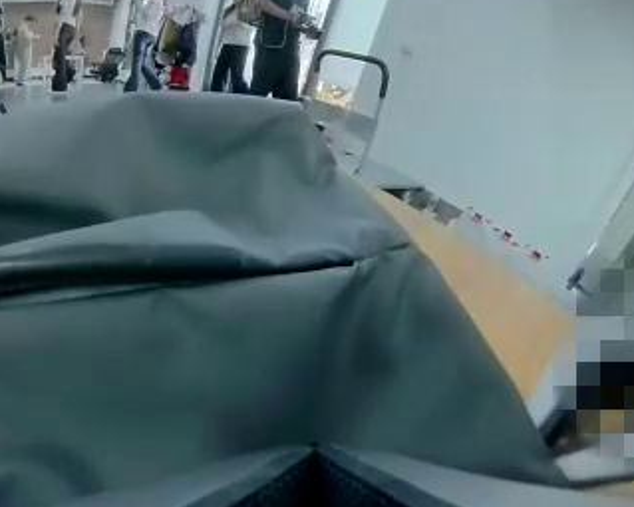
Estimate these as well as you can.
Which one is closer up, the point at (352,78) or the point at (428,233)? -> The point at (428,233)
Find the depth of the point at (509,128). Measure in m. -> 2.03m
Give me the range from the camera to the point at (468,154). Measure in m. -> 2.27m
How far does the point at (460,191) lie from the point of view of this shot, in m? -> 2.37m
The point at (509,128) is how far from the point at (82,58), in m? -> 8.31m
Which of the point at (82,58) and the point at (487,150) is at the greater distance from the camera? -> The point at (82,58)
